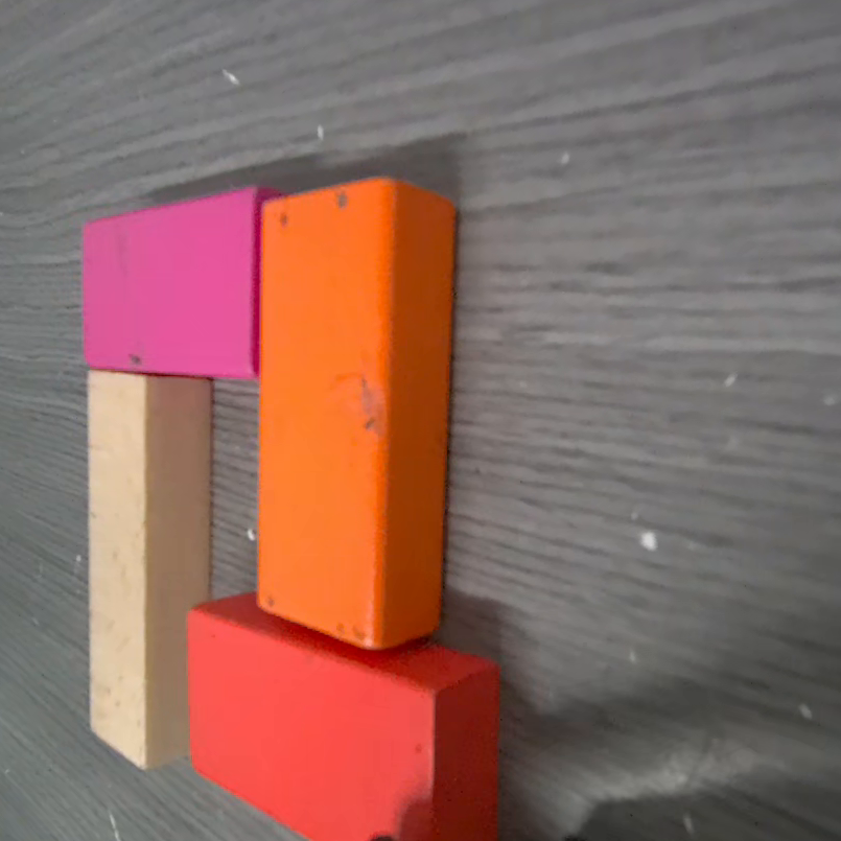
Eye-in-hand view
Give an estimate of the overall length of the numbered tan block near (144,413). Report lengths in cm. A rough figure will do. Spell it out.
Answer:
seven centimetres
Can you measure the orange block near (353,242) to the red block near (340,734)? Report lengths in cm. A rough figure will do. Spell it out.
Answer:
seven centimetres
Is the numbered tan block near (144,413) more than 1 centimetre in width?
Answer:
yes
